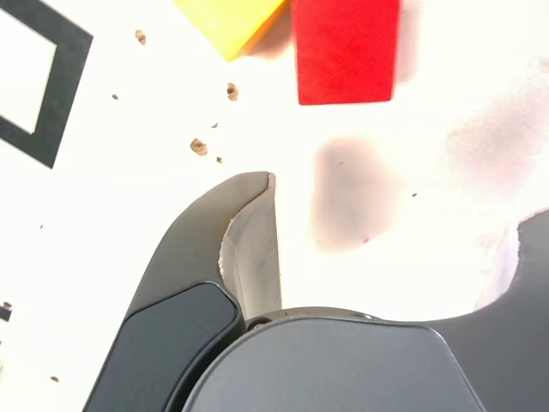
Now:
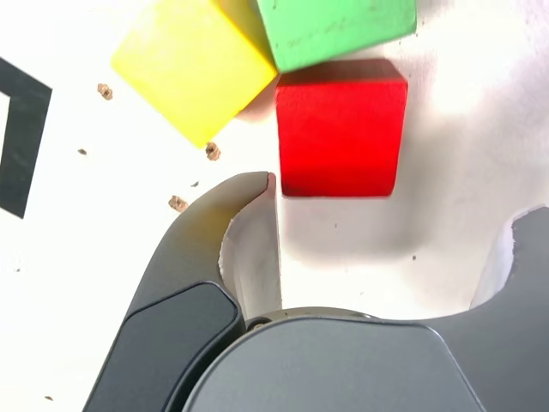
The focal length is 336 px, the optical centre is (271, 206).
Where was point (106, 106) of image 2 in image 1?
[141, 51]
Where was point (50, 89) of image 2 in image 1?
[91, 36]
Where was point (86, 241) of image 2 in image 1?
[109, 191]
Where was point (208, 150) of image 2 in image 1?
[229, 91]
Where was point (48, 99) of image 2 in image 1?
[88, 47]
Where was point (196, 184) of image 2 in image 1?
[216, 125]
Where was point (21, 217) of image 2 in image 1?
[51, 167]
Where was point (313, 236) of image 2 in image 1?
[323, 175]
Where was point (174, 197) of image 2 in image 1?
[195, 140]
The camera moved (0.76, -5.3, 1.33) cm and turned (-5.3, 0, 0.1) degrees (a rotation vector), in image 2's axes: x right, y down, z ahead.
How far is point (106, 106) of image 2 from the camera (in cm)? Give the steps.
Same point in image 1: (141, 51)
Lens distortion: small
With the camera's turn undone = (141, 51) rotated by (5.3, 0, -0.1) degrees = (134, 12)
Disparity in y = 12 - 106 = -94 px
Pixels from centre = 12 - 206 = -194 px
Depth = (focal length * move down - pixels from centre * move ahead) / disparity = (336 * (-5.3) - (-194) * 1.33) / (-94) = (-1780.8 - (-258.02)) / (-94) = -1522.78 / (-94) = 16.2 cm
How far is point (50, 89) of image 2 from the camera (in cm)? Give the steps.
Same point in image 1: (91, 36)
Lens distortion: small
With the camera's turn undone = (91, 36) rotated by (5.3, 0, -0.1) degrees = (81, -5)
Disparity in y = -5 - 89 = -94 px
Pixels from centre = -5 - 206 = -211 px
Depth = (focal length * move down - pixels from centre * move ahead) / disparity = (336 * (-5.3) - (-211) * 1.33) / (-94) = (-1780.8 - (-280.63)) / (-94) = -1500.17 / (-94) = 16.0 cm
